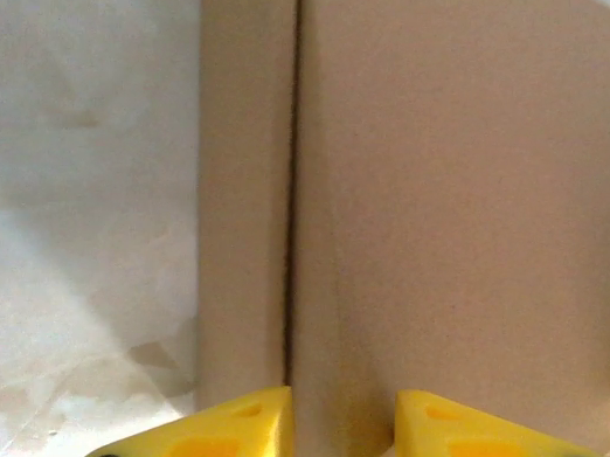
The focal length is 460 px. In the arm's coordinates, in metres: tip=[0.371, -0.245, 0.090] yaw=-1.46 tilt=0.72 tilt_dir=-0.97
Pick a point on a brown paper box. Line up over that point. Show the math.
Brown paper box: at (471, 271)
Where the gripper would land: (344, 411)
Gap right in the picture ≈ 0.040 m
Gap up in the picture ≈ 0.024 m
Picture right, in the arm's axes = (cos(yaw), sin(yaw)) = (cos(-1.46), sin(-1.46)) = (0.111, -0.994)
Picture up, in the arm's axes = (-sin(yaw), cos(yaw)) = (0.994, 0.111)
Move = gap right * picture right + gap up * picture up = 0.040 * (0.111, -0.994) + 0.024 * (0.994, 0.111) = (0.028, -0.037) m
New position = tip + move = (0.371, -0.245) + (0.028, -0.037) = (0.399, -0.282) m
Distance to move = sqrt(0.028^2 + (-0.037)^2) = 0.046 m
Lined up already (within 0.02 m)? 0.046 >= 0.02, so no
